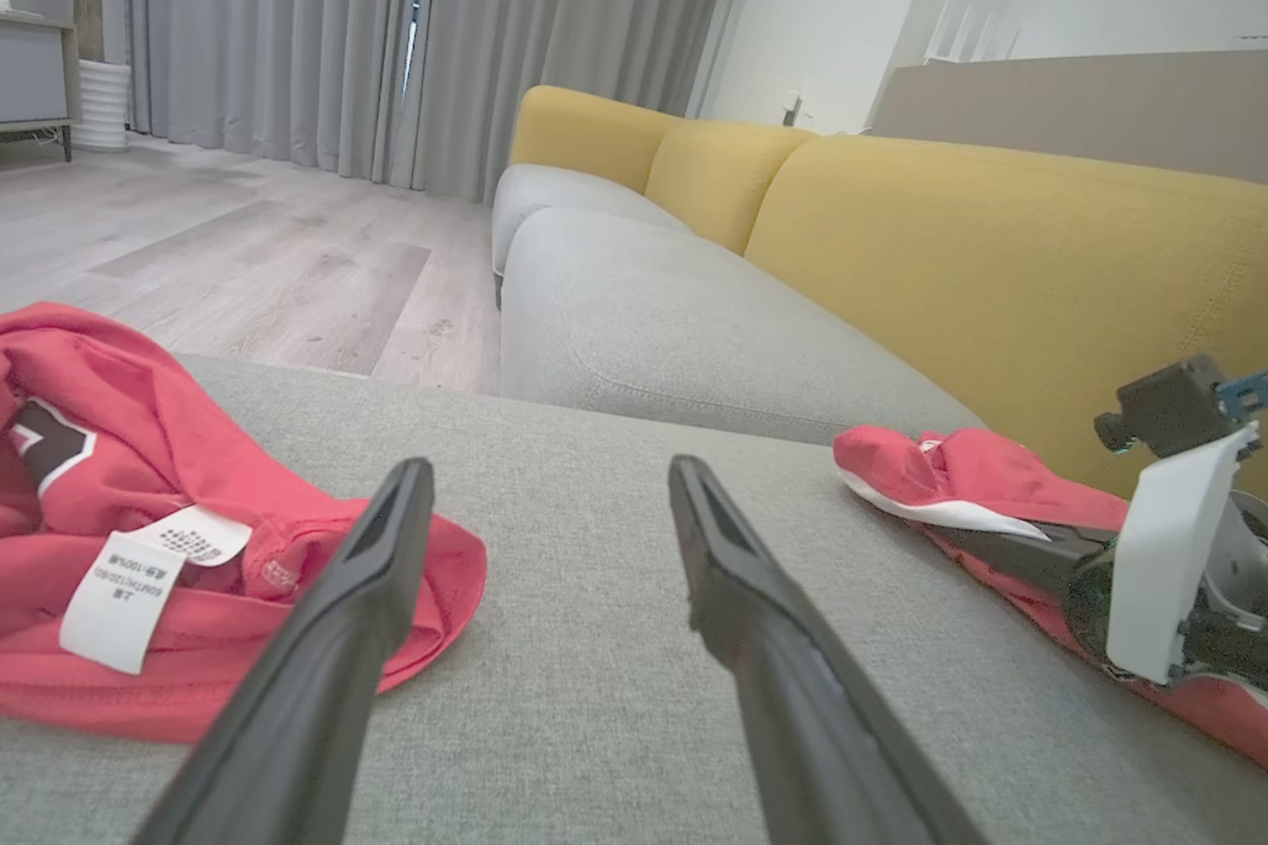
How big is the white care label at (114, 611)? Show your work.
Actual span ≈ 3.2 cm
Opposite edges: (95, 660), (142, 542)
Span in pixels = sqrt((142 - 95)^2 + (660 - 542)^2) = 127 px
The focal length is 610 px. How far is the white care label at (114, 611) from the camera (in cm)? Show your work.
Distance = focal length * actual span / span in pixels = 610 * 3.2 / 127 = 15.4 cm
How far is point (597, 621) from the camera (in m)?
0.23
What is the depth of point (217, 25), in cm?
293.6
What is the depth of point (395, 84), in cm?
314.4
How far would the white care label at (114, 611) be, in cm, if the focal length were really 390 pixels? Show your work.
Distance = focal length * actual span / span in pixels = 390 * 3.2 / 127 = 9.8 cm
